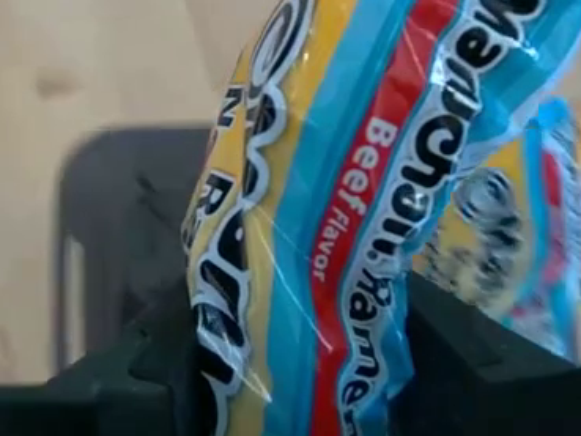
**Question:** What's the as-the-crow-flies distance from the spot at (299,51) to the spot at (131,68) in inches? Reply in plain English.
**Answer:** The actual distance between the spot at (299,51) and the spot at (131,68) is close to 9.3 in.

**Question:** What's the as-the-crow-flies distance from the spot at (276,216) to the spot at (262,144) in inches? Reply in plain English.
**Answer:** The actual distance between the spot at (276,216) and the spot at (262,144) is close to 0.4 in.

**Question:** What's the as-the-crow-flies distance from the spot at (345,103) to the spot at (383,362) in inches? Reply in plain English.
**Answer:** The actual distance between the spot at (345,103) and the spot at (383,362) is close to 1.4 in.

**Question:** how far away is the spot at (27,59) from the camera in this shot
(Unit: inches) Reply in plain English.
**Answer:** Measured from the camera, the spot at (27,59) is 10.6 in away.

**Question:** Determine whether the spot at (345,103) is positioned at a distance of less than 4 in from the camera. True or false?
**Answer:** True.

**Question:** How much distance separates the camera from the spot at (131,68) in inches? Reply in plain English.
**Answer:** From where the picture was taken, the spot at (131,68) is about 11.0 in away.

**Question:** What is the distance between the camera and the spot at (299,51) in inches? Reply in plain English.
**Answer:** The spot at (299,51) sits 2.7 in from the camera.

